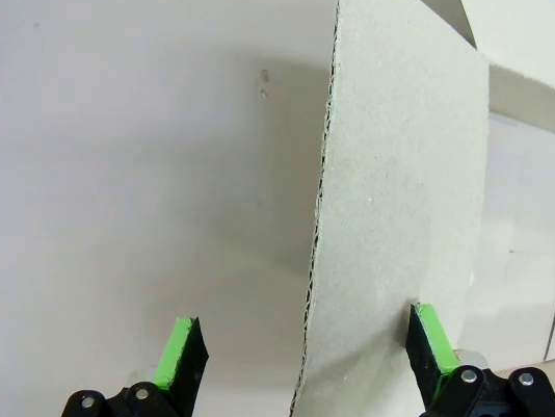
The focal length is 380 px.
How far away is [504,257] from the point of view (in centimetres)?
30.1

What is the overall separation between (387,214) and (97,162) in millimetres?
204

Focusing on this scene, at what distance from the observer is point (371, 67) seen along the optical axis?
136 millimetres

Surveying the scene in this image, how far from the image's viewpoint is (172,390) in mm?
98

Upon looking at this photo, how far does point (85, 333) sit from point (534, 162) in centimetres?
42.0

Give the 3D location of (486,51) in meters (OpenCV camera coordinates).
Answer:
(0.126, -0.094, 0.189)

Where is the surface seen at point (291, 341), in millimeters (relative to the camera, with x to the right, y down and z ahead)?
(11, 102, 278)

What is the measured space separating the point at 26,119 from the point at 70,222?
87 mm

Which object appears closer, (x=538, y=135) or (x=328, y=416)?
(x=328, y=416)

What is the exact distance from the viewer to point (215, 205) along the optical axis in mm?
263

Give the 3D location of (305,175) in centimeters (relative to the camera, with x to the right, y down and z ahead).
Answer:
(2.0, -2.4, 27.1)

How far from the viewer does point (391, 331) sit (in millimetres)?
152

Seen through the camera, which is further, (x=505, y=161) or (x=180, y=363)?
(x=505, y=161)

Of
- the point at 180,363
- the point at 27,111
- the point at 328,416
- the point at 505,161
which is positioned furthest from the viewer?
the point at 505,161

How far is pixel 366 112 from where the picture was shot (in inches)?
5.38

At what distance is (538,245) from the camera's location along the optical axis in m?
0.31

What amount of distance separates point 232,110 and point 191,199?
6.9 cm

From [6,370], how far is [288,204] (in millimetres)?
281

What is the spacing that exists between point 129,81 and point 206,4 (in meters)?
0.08

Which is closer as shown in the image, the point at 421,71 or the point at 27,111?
the point at 421,71

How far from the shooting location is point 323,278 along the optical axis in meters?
0.13

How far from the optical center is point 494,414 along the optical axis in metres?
0.08

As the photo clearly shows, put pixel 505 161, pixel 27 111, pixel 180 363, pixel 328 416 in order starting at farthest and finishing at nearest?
pixel 505 161 > pixel 27 111 > pixel 328 416 > pixel 180 363
